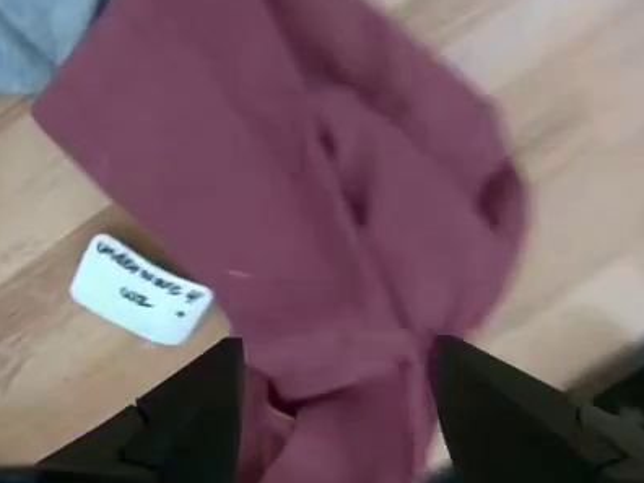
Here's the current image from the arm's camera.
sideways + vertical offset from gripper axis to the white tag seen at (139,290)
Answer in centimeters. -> left: 6.7 centimeters; down: 2.4 centimeters
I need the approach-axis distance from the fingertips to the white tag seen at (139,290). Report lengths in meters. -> about 0.091 meters
